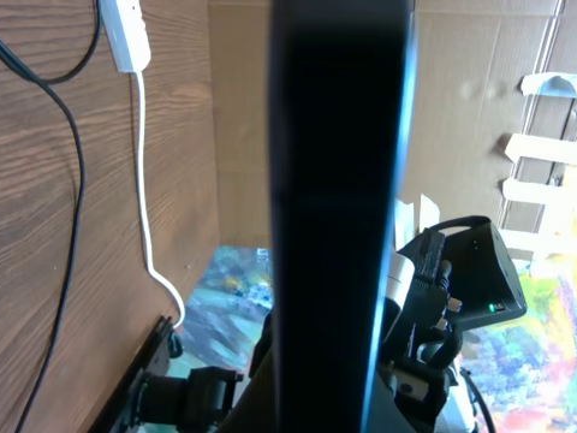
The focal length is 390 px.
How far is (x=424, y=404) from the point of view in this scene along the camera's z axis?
0.197 m

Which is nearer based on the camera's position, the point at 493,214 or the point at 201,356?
the point at 493,214

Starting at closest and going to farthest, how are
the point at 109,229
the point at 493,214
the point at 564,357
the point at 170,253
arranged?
1. the point at 109,229
2. the point at 170,253
3. the point at 493,214
4. the point at 564,357

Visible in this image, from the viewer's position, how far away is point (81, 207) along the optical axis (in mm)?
447

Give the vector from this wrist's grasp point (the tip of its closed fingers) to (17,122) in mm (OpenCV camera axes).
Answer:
(-240, -117, 252)

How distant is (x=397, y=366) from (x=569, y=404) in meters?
1.412

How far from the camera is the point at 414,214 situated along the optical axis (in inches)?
39.87

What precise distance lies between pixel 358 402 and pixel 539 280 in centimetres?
121.4

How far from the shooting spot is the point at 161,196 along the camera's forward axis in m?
0.665

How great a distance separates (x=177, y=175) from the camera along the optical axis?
2.389 ft

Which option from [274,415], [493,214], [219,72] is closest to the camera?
[274,415]

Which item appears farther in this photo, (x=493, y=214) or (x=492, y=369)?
(x=492, y=369)

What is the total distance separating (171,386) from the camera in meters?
0.545

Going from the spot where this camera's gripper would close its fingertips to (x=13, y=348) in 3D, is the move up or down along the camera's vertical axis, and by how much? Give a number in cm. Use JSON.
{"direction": "down", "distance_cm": 8.5}

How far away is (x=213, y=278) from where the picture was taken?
3.687 ft

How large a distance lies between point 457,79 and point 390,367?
2.781ft

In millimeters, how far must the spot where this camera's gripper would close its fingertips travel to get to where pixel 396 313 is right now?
78

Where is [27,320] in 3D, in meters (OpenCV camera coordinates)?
(-0.247, 0.098, 0.373)

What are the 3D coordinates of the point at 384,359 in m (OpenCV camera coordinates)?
(0.051, 0.076, 0.206)

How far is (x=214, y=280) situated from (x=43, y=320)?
0.737 meters

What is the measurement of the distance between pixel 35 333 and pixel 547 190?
1078mm

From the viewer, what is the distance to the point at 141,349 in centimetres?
61.7

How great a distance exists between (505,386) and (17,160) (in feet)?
4.539

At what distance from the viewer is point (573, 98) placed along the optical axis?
2.841ft

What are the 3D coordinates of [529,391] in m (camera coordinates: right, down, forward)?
(0.762, 0.553, 1.200)

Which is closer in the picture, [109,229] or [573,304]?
[109,229]

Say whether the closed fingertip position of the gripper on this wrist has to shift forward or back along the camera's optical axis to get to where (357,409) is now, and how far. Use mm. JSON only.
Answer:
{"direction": "back", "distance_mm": 35}
